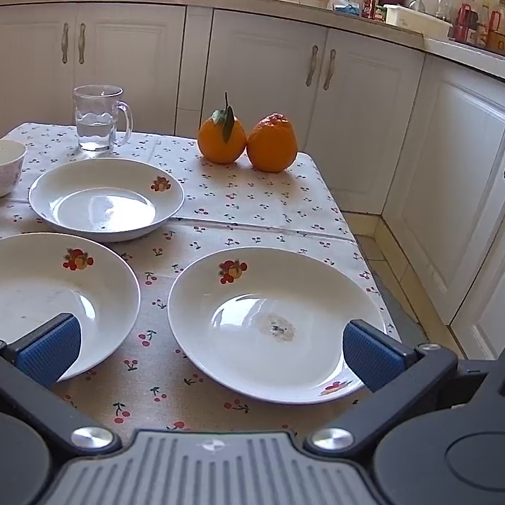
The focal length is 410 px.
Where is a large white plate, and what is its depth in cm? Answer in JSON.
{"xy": [106, 199], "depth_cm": 50.0}
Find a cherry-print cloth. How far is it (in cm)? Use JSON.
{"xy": [146, 385], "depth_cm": 28.0}
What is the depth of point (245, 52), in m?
1.26
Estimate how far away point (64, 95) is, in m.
1.32
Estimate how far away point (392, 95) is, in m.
1.30
